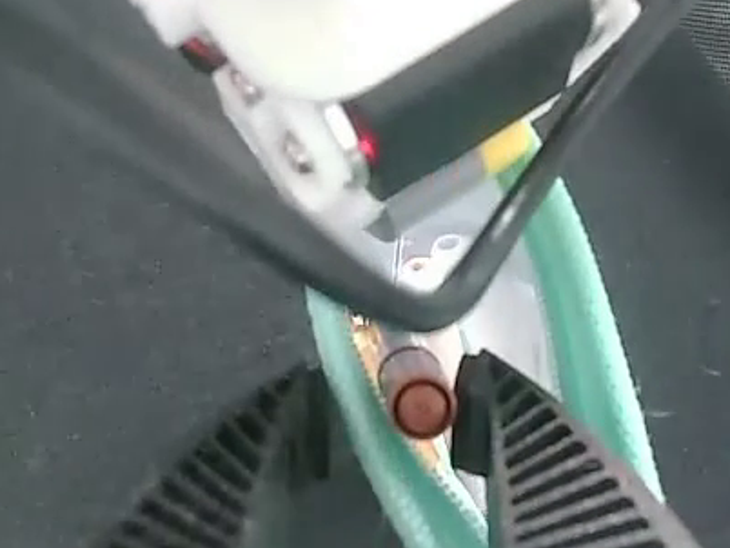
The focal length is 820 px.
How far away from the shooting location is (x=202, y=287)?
33.2 cm

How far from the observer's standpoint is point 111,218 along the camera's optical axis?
33.8cm

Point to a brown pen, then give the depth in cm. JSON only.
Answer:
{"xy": [416, 400], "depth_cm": 13.5}

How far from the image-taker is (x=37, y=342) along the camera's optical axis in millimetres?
302

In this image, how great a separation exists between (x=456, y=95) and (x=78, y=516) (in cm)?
22.4

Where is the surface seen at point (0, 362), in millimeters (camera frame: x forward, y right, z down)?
(294, -128, 31)

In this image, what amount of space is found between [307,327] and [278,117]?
0.230 meters

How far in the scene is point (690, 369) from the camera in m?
0.376

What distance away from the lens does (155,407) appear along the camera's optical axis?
301 millimetres

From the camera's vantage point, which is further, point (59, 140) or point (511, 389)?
point (59, 140)

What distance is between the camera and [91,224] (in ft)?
1.097

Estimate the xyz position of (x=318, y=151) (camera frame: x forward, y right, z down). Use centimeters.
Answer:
(10.7, -0.6, -1.6)

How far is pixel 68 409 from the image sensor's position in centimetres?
29.2

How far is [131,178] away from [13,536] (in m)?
0.151

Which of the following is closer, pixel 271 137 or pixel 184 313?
pixel 271 137

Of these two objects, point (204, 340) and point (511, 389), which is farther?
point (204, 340)

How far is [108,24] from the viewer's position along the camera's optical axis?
389 mm

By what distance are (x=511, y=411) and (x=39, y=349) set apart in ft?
0.742
